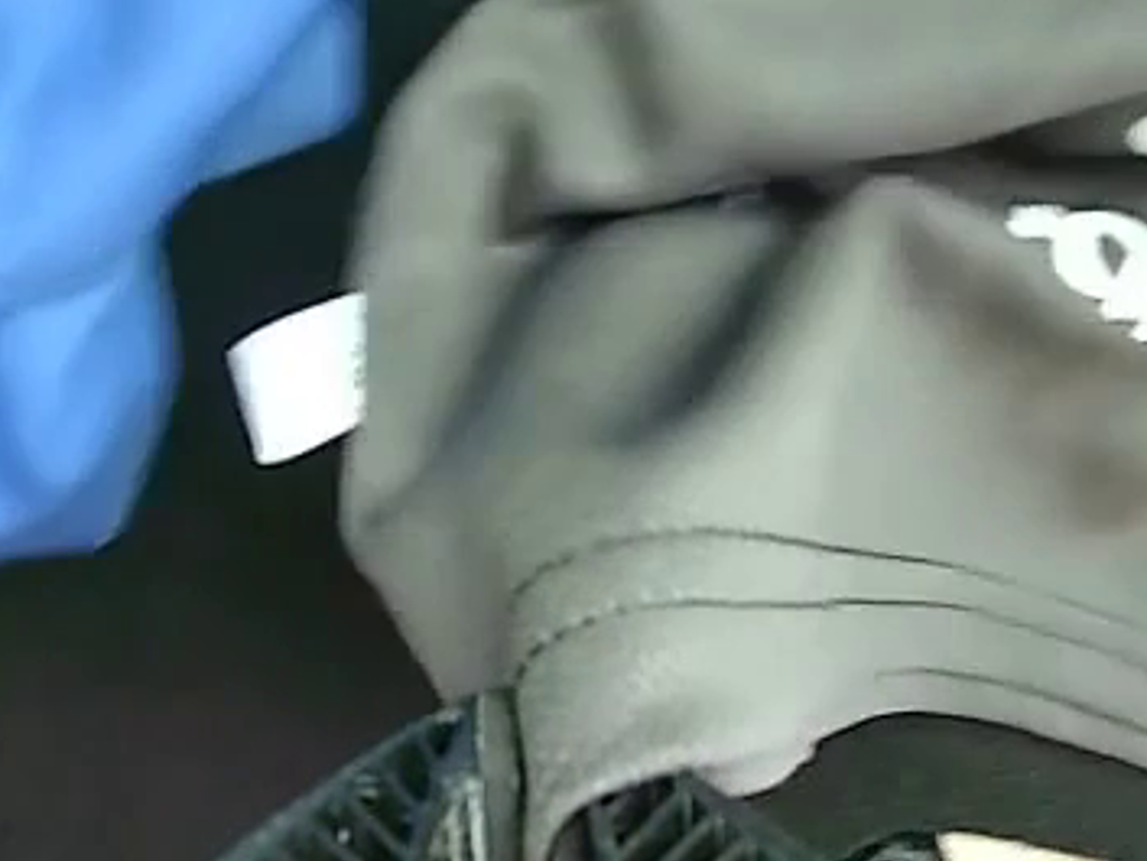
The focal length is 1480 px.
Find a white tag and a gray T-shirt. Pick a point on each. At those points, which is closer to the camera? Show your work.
White tag: pixel (297, 372), depth: about 20.3 cm
Gray T-shirt: pixel (1086, 264), depth: about 16.7 cm
Comparison: 16.7 < 20.3
Closer to the camera: gray T-shirt
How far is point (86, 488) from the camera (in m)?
0.16
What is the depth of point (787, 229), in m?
0.16
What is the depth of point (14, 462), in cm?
14.9
